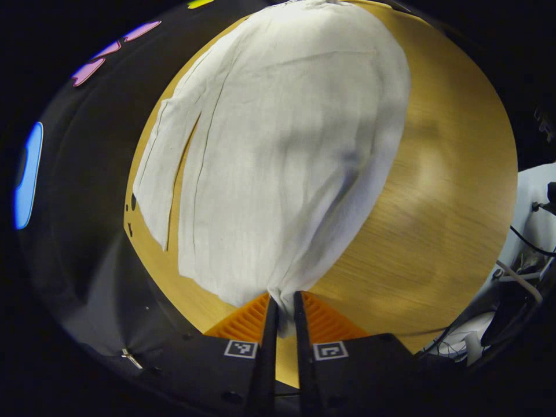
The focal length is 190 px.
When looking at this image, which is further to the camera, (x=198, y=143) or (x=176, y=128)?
(x=176, y=128)

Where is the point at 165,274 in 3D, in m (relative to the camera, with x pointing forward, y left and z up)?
(0.266, 0.202, -0.131)

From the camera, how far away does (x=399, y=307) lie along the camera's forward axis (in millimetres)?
94

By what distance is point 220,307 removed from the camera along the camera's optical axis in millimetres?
189

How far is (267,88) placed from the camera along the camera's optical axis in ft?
0.513

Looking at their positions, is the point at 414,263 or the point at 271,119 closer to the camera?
the point at 414,263

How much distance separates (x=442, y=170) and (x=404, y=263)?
0.248 ft

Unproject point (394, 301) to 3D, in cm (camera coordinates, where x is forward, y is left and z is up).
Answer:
(9.7, -8.1, -7.6)

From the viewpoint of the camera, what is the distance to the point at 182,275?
0.763 feet

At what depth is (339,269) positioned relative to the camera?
0.396 ft

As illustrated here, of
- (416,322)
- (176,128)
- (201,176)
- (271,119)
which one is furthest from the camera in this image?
(176,128)

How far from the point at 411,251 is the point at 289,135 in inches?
5.23

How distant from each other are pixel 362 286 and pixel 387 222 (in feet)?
0.181

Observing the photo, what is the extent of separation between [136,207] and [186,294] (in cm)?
28.6

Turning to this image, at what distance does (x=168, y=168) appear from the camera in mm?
261

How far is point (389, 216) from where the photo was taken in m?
0.104

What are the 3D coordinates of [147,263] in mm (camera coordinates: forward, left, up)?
(315, 287, -132)

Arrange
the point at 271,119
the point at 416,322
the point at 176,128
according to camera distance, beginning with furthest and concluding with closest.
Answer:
the point at 176,128 > the point at 271,119 > the point at 416,322

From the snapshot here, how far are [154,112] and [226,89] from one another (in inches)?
14.14

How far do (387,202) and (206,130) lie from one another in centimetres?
22.3

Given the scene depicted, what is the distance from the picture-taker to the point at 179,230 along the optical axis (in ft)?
0.752

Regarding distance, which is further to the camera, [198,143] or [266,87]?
[198,143]

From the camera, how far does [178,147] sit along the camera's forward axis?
0.248m
